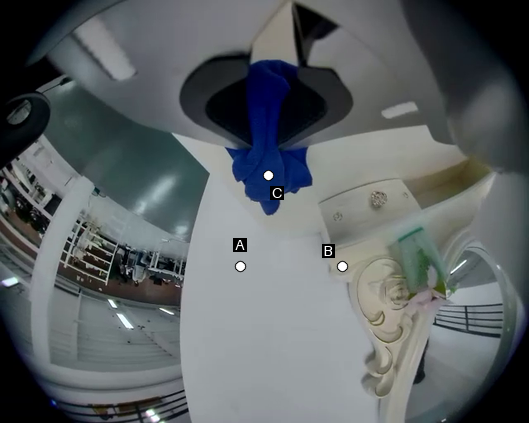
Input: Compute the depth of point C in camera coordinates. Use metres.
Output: About 0.113 metres from the camera.
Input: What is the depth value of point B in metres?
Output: That's 0.223 metres.
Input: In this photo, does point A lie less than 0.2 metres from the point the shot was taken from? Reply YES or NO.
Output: NO
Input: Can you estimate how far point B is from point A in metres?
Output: They're about 0.265 metres apart.
